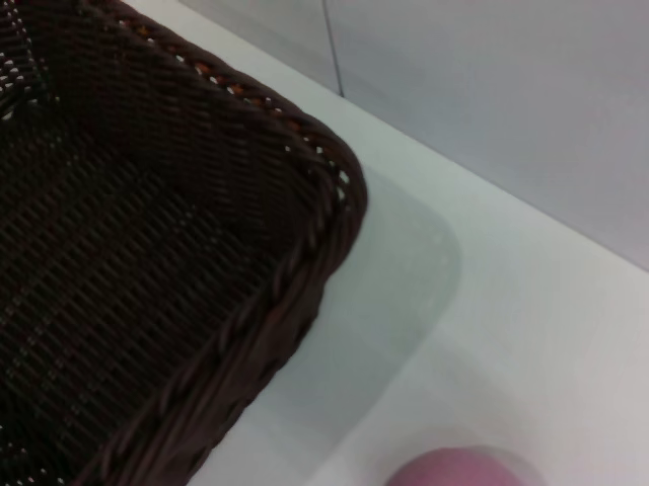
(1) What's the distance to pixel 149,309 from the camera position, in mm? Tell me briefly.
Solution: The distance between the lens and pixel 149,309 is 407 mm.
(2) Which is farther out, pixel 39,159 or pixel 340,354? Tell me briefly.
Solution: Seen from the camera, of pixel 39,159 and pixel 340,354 the further one is pixel 39,159.
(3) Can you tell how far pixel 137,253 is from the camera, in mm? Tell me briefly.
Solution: The range from the camera to pixel 137,253 is 429 mm.
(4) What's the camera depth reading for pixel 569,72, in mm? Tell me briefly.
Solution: Pixel 569,72 appears at a camera distance of 312 mm.
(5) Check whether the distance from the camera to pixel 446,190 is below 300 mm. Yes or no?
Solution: no
